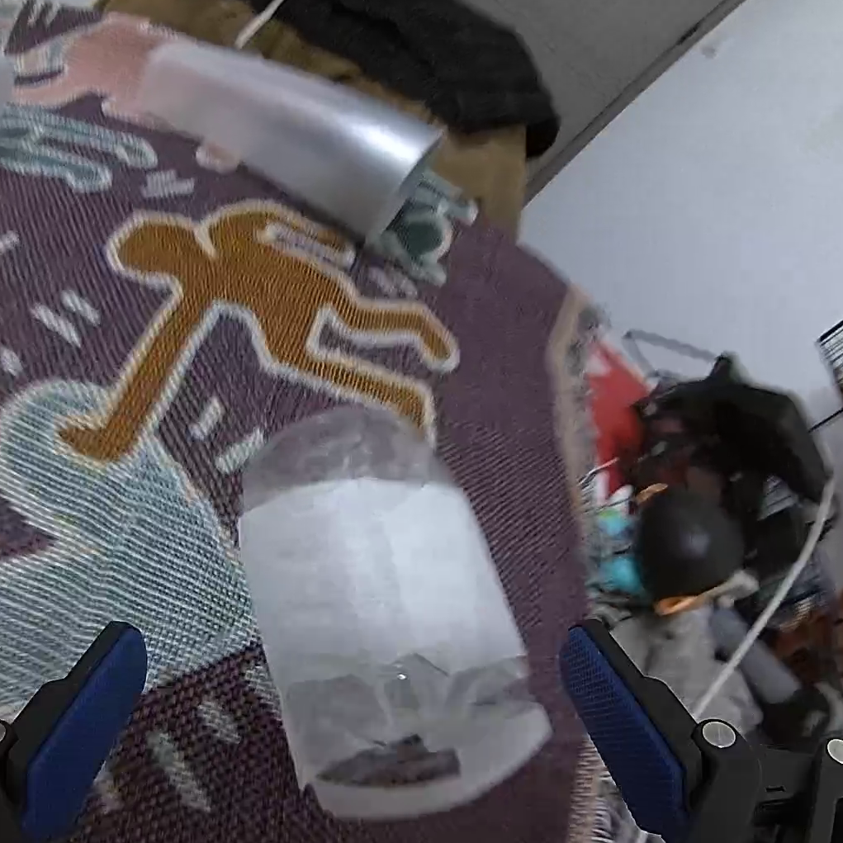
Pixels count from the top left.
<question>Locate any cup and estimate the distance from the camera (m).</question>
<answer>[386, 616], 0.110 m</answer>
